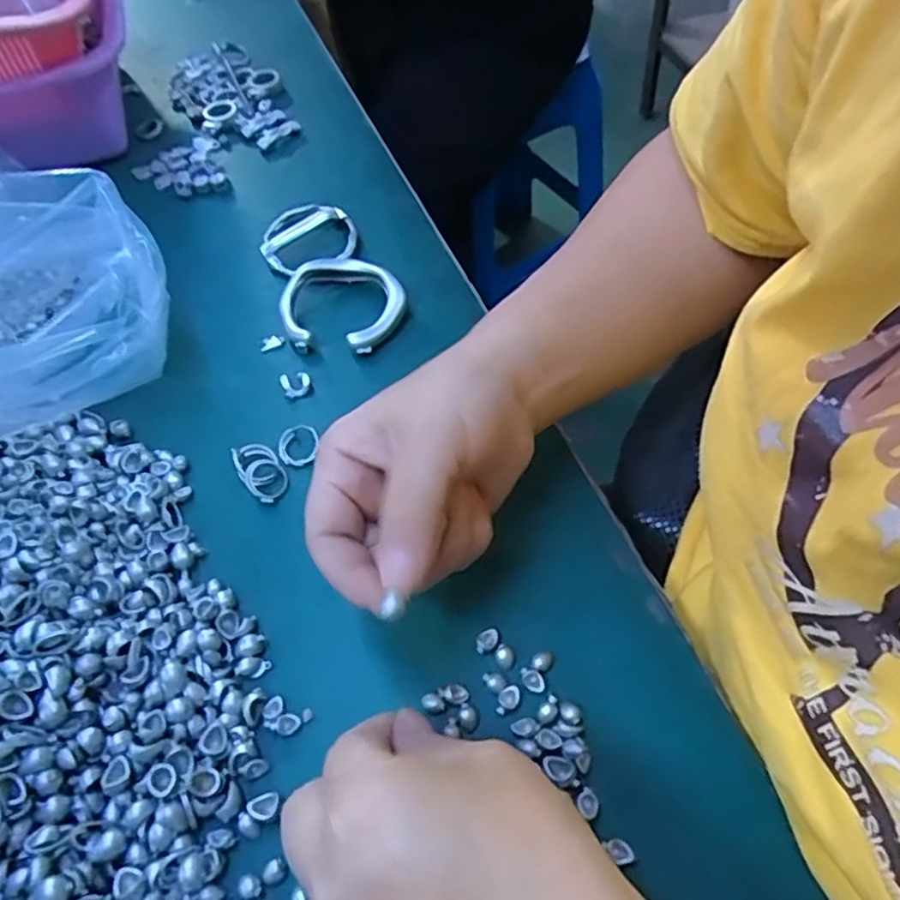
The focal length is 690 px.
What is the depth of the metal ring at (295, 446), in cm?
35.0
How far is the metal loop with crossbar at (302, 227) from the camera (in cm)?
42.8
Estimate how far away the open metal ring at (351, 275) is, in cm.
39.2
